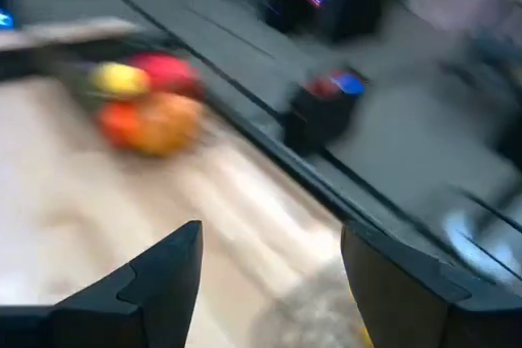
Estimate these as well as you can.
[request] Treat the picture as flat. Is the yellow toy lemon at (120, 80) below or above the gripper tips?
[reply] Above.
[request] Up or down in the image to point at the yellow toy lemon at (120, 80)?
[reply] Up.
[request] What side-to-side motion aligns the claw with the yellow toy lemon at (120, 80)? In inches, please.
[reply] 6.8 inches left.
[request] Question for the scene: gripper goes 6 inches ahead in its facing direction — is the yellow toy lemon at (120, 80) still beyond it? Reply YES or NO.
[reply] YES.
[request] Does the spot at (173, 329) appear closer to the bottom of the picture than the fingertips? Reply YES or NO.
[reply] YES.
